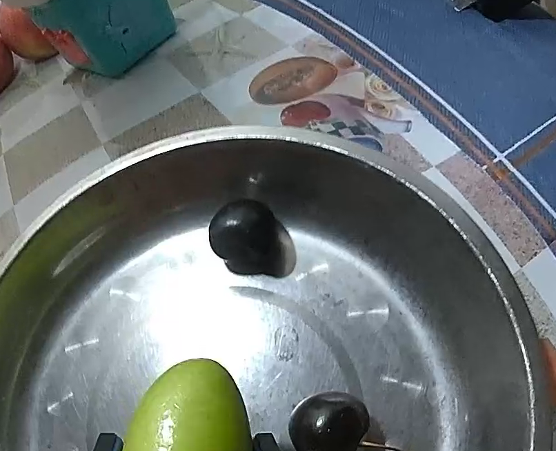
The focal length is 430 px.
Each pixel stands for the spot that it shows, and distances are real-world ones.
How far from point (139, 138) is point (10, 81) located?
0.202 m

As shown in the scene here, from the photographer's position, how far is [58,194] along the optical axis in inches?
8.71

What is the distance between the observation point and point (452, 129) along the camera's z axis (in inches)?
8.13

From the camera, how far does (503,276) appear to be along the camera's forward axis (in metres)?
0.129

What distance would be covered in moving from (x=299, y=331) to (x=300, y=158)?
0.069 meters

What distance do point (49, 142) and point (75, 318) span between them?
13.8cm

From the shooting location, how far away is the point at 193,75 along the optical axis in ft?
0.847

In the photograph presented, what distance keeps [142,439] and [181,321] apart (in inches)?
3.24

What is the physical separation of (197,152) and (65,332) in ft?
0.335

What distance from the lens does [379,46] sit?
0.249m

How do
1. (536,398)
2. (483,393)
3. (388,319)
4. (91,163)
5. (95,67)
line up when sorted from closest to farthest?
(536,398)
(483,393)
(388,319)
(91,163)
(95,67)

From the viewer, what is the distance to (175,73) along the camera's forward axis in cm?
26.3

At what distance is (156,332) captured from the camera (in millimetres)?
170

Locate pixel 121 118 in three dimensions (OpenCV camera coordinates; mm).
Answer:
(-93, -71, 248)

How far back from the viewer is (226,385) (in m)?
0.106

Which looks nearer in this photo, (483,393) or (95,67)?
(483,393)

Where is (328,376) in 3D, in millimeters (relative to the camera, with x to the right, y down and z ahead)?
(20, 55, 151)

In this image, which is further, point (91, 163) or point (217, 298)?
point (91, 163)

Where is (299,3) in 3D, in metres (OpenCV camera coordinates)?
(0.025, -0.168, 0.289)

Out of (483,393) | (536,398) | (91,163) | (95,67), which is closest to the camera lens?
(536,398)

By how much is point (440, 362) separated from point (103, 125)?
0.227 metres

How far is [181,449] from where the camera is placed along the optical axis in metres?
0.087
